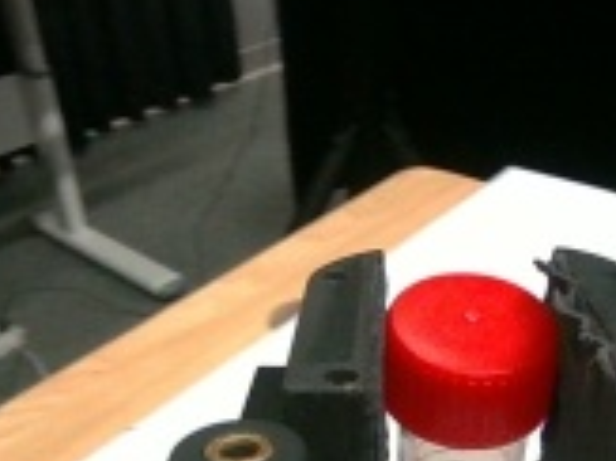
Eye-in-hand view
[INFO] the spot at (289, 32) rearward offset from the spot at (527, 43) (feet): 0.8
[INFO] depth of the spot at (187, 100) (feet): 8.8
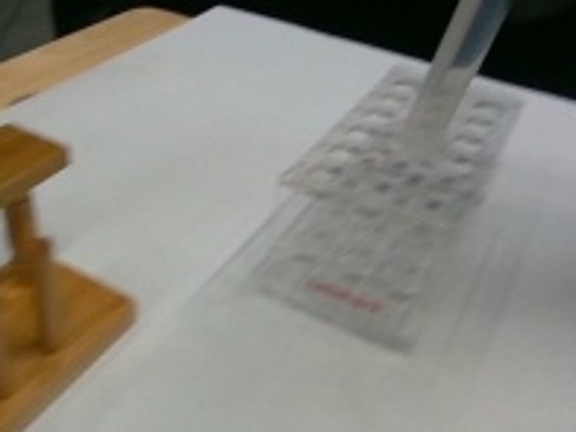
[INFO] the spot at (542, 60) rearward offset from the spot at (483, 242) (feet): 1.8
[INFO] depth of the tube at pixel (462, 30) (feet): 0.8
